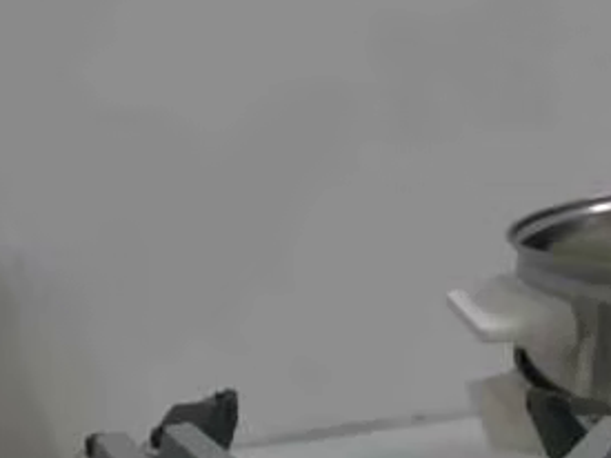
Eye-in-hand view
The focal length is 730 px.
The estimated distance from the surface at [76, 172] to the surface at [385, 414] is 14.8 inches.
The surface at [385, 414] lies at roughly 28.1 inches from the camera.
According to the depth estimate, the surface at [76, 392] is 28.7 inches from the camera.
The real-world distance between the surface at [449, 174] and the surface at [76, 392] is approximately 16.5 inches.
